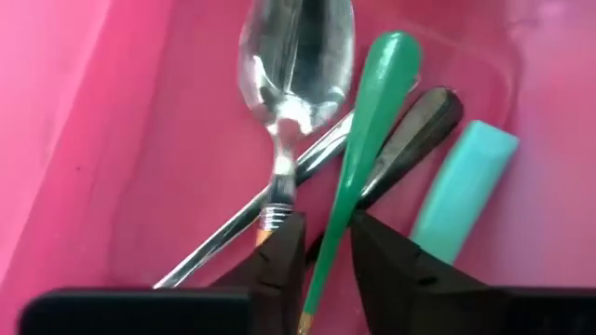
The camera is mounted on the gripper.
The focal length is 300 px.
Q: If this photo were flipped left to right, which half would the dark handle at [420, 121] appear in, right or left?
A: left
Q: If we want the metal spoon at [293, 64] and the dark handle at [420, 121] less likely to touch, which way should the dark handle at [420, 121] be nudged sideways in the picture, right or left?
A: right
